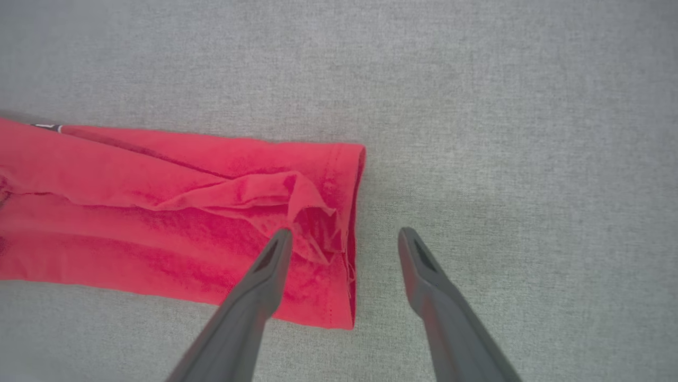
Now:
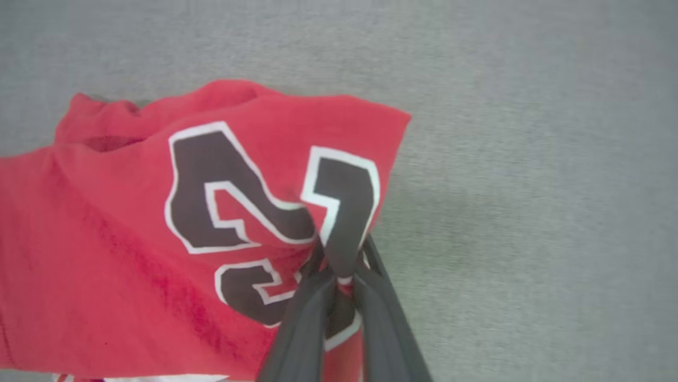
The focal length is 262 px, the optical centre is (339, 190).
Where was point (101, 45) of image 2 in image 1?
out of view
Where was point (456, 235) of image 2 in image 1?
[598, 121]
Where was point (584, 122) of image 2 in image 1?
out of view
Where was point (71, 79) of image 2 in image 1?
out of view
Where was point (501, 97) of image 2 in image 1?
out of view
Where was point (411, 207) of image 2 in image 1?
[547, 93]
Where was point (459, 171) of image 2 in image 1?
[595, 57]
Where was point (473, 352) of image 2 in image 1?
[626, 242]
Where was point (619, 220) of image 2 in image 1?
out of view
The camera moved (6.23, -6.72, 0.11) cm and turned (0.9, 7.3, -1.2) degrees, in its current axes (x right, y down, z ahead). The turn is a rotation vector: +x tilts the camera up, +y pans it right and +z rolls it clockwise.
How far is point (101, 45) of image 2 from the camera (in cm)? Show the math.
Same point in image 1: out of view, so can't triangulate
Estimated depth ≈ 18.7 cm
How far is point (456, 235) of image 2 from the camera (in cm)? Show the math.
Same point in image 1: (598, 121)
Lens distortion: too large to triangulate
Estimated depth ≈ 17.4 cm
